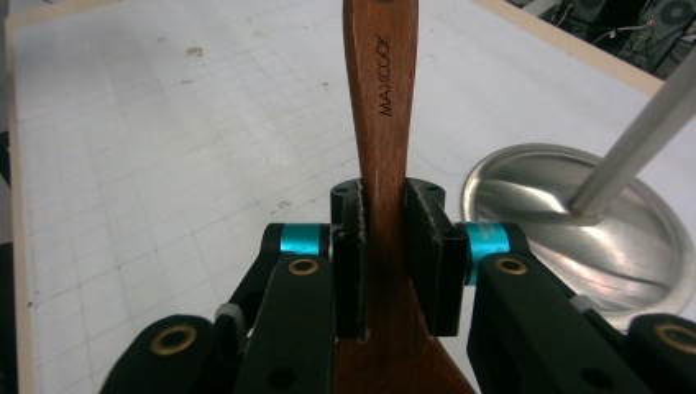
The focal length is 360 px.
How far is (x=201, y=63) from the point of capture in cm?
36.9

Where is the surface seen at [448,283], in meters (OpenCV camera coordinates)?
(0.021, 0.018, 0.073)

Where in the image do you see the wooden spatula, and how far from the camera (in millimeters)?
[380,107], 90 millimeters

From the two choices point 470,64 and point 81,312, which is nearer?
point 81,312

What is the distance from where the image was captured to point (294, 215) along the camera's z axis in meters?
0.25

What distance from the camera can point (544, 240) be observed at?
0.23 meters

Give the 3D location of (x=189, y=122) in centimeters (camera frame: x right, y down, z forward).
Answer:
(-13.9, -6.5, 31.1)

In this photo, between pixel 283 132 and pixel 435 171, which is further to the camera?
pixel 283 132

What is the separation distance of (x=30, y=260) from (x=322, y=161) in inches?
8.10

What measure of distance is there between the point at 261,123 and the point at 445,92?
172mm

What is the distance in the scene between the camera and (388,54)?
89 millimetres

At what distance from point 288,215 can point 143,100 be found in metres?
0.20

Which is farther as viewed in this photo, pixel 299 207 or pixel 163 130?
pixel 163 130

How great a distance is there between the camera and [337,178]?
270 mm

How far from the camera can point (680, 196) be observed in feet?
0.84

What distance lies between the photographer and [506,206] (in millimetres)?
248

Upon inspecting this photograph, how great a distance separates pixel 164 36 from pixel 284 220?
0.30 metres

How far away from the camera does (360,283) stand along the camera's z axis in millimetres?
74
